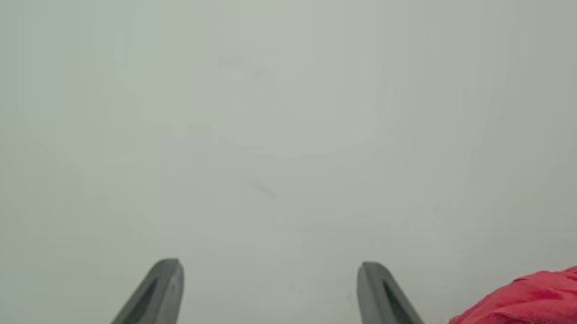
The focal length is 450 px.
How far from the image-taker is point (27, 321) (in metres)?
0.61

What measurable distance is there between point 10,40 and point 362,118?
45.3 centimetres

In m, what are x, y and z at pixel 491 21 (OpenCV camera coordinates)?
(0.263, -0.180, 0.621)

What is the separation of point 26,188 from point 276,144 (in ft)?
1.12

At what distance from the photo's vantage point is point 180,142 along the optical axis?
1.971 feet

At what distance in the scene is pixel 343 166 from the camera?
2.075ft

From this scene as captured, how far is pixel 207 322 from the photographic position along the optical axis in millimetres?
649

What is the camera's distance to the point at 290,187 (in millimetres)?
629

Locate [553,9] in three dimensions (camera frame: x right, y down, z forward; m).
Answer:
(0.347, -0.198, 0.626)

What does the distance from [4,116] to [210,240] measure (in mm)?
309

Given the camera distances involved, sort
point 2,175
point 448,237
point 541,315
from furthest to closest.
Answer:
point 448,237 > point 2,175 > point 541,315

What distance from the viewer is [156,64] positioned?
1.910 ft

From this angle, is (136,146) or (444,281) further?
(444,281)

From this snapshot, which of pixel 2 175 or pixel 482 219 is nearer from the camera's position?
pixel 2 175

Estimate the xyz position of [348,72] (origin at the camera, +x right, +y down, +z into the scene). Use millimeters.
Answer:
(76, -114, 612)

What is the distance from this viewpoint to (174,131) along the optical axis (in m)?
0.60

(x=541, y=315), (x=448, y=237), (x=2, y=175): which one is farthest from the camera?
(x=448, y=237)

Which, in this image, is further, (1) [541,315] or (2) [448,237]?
(2) [448,237]

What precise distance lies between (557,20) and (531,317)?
1.725ft

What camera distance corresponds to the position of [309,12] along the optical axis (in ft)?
1.95

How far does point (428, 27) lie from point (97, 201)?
495 millimetres

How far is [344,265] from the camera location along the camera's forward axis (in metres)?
0.66

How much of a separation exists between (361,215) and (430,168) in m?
0.12
